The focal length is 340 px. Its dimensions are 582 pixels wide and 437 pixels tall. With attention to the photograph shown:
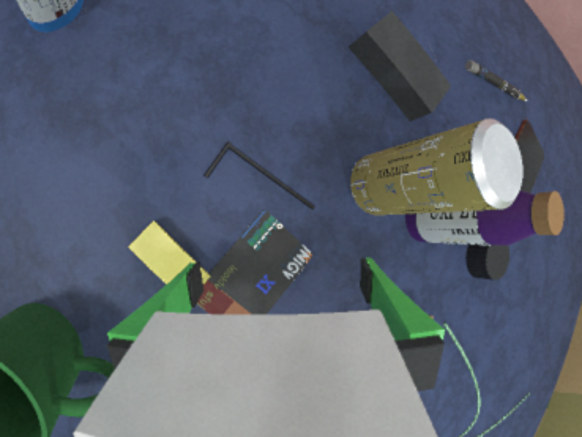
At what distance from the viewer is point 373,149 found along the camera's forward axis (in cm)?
28.7

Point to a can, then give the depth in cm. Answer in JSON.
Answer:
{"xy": [442, 172], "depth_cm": 17.7}

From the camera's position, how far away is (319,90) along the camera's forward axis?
0.268 meters

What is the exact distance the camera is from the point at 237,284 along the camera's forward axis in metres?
0.241

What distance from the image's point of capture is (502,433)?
381 mm

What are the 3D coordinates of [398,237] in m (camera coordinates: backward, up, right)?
(-0.296, -0.018, 0.098)

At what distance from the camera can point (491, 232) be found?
212 mm

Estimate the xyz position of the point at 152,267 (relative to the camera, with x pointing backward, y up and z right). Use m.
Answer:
(-0.200, -0.032, -0.088)

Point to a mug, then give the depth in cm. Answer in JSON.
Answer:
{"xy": [33, 365], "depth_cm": 12.3}

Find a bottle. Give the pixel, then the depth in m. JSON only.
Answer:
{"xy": [491, 223], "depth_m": 0.209}

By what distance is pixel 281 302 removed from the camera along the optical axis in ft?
0.835

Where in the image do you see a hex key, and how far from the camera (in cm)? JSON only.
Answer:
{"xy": [259, 168], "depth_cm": 24.6}

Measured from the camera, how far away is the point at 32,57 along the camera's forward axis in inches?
7.14

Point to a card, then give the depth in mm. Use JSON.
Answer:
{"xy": [254, 270], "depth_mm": 246}

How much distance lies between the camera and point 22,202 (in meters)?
0.184

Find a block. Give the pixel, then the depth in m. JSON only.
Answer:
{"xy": [161, 253], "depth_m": 0.202}
